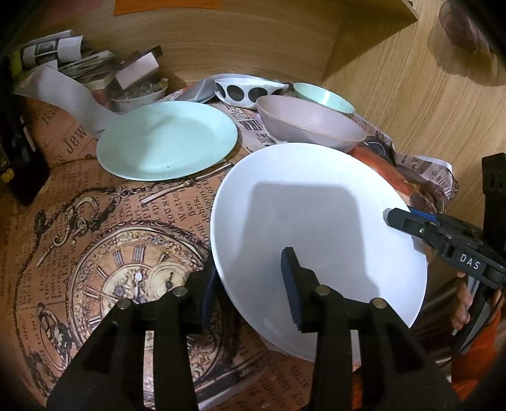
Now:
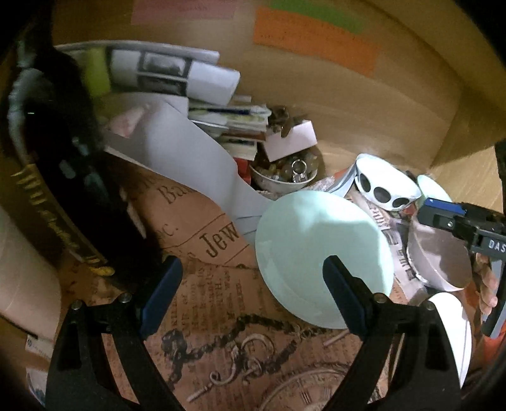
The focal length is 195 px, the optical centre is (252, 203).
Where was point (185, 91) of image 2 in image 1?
[57, 57]
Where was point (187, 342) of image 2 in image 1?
[46, 216]
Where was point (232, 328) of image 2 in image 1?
[73, 197]
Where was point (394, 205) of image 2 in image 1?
[252, 99]
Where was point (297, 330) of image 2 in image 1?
[118, 190]
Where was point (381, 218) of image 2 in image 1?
[241, 114]
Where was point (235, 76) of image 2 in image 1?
[79, 38]
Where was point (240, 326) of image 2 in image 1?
[78, 195]
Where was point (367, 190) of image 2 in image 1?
[224, 95]
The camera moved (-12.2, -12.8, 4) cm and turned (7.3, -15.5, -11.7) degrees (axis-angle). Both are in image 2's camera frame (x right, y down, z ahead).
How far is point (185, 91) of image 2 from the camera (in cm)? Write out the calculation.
In image 1: (57, 57)
Lens distortion: too large to triangulate
Estimated depth ≈ 13.3 cm
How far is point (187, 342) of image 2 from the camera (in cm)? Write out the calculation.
In image 1: (46, 216)
Lens distortion: too large to triangulate
Estimated depth ≈ 12.8 cm
